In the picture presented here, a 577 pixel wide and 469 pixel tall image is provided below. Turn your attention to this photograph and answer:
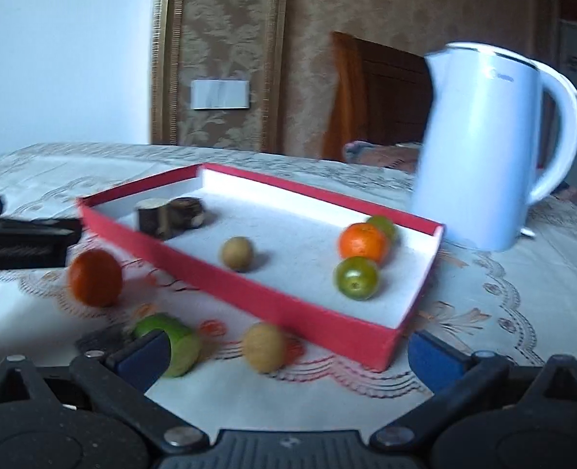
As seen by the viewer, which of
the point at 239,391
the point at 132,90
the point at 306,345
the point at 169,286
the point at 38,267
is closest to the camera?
the point at 38,267

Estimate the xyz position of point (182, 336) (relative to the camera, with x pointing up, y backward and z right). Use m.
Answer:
(-0.054, -0.181, -0.056)

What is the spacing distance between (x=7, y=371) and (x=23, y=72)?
1127 millimetres

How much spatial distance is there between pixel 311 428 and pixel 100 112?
3.410 feet

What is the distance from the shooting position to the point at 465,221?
0.38m

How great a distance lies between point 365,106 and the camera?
123.5 centimetres

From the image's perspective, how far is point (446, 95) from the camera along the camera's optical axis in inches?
14.59

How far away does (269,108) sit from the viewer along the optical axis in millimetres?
1136

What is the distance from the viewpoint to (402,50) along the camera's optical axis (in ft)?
4.52

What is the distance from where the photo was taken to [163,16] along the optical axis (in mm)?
831

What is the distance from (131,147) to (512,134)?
0.71 metres

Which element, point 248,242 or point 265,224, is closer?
point 248,242

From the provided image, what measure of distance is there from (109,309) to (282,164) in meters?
0.45

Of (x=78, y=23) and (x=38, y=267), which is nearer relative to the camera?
(x=38, y=267)

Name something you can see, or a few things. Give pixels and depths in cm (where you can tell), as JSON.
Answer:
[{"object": "tan fruit", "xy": [264, 347], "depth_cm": 19.1}, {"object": "green fruit", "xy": [174, 342]}]

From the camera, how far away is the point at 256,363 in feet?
0.63

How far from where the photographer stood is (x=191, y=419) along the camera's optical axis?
161 mm

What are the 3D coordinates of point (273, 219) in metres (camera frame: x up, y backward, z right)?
(0.017, -0.397, -0.016)
